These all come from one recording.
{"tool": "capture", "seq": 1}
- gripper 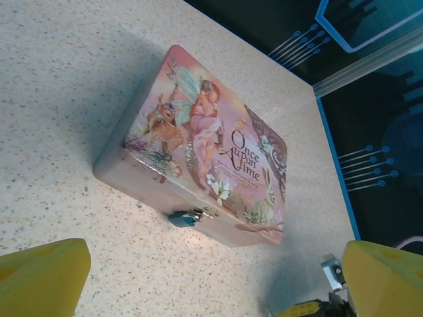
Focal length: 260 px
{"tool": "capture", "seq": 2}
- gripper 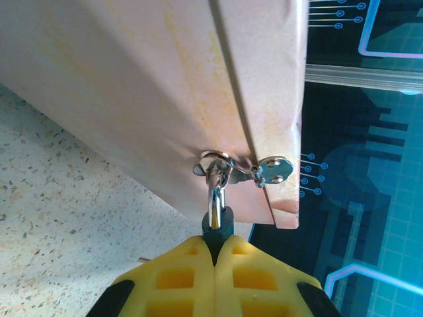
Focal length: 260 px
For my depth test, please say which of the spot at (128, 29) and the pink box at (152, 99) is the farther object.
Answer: pink box at (152, 99)
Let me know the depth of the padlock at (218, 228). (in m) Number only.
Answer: 0.091
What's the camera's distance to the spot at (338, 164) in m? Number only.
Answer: 0.695
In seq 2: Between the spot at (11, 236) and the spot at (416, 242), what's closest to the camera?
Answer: spot at (11, 236)
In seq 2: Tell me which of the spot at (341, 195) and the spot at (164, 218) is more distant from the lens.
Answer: spot at (341, 195)
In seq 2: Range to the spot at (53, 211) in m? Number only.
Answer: 0.152
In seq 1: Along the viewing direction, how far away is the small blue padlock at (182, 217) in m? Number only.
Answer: 0.306
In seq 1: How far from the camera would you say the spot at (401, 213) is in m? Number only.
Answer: 0.696
